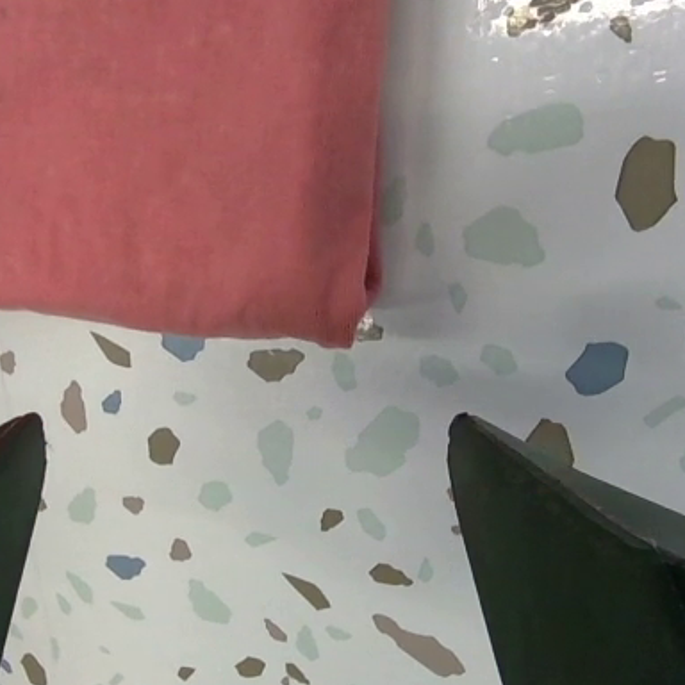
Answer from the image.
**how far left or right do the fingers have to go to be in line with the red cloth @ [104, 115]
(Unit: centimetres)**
4.0 cm to the left

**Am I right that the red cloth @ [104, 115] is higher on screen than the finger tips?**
yes

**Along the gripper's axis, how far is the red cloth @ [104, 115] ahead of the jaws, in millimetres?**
95 mm

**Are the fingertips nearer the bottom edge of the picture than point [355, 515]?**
no

